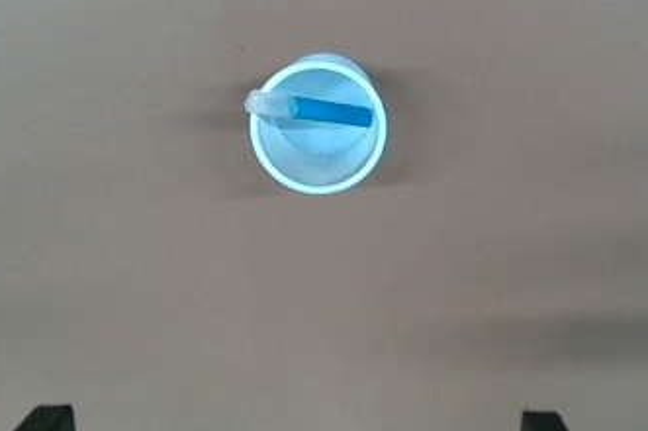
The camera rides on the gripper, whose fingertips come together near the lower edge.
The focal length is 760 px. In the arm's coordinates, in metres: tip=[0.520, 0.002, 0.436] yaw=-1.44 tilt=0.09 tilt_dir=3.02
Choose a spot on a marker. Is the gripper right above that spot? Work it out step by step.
Marker: pixel (322, 110)
Where the gripper would land: (347, 124)
Offset right in the image ≈ -0.018 m
Offset up in the image ≈ 0.012 m
Image right, in the arm's axes = (cos(yaw), sin(yaw)) = (cos(-1.44), sin(-1.44)) = (0.130, -0.991)
Image up, in the arm's axes = (-sin(yaw), cos(yaw)) = (0.991, 0.130)
Move = offset right · image right + offset up · image up = -0.018 · (0.130, -0.991) + 0.012 · (0.991, 0.130) = (0.010, 0.019) m
Goal = tip + move = (0.520, 0.002) + (0.010, 0.019) = (0.530, 0.021) m
Distance to move = √(0.010² + 0.019²) = 0.021 m
Lined up (within 0.02 m)? 0.021 ≥ 0.02, so no
